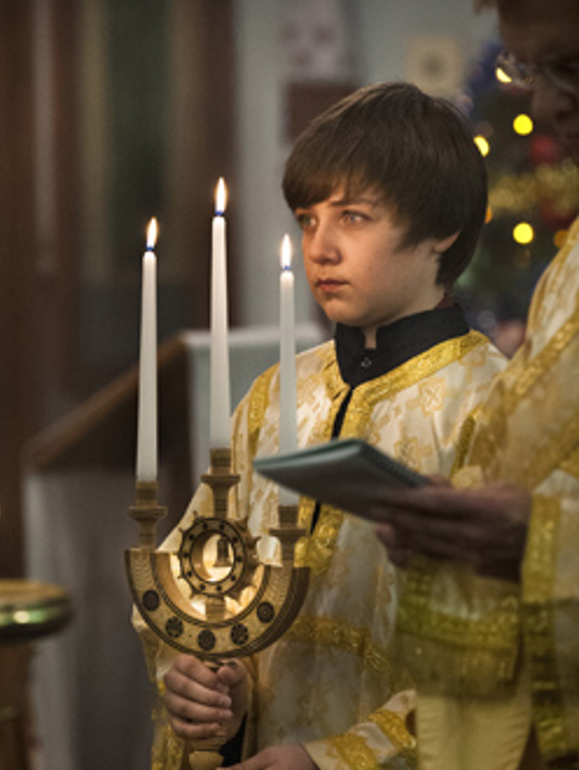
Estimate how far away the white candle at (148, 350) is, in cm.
224.1
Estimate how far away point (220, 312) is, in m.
2.232
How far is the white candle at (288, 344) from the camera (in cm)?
222.8
